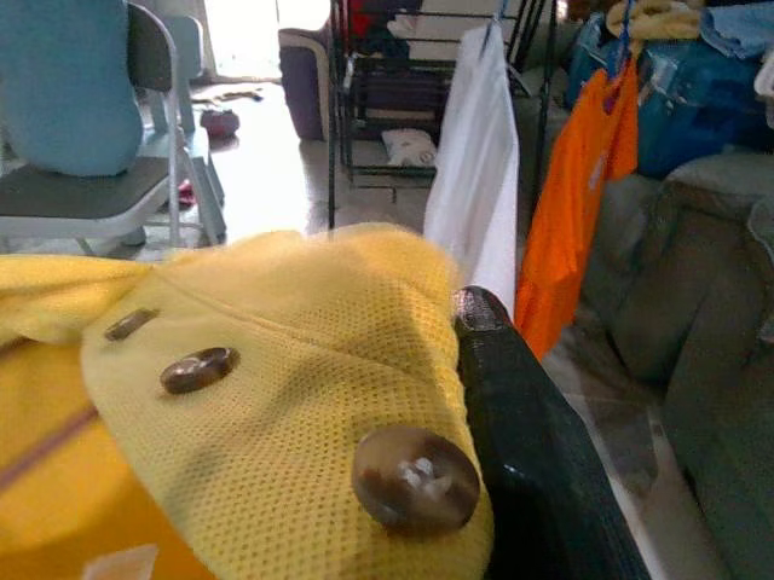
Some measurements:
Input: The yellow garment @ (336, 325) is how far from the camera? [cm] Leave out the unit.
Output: 7.4
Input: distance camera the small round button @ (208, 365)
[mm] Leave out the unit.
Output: 79
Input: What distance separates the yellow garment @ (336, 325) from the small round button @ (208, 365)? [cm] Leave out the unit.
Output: 2.3
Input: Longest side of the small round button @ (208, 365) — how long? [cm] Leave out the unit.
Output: 1.3
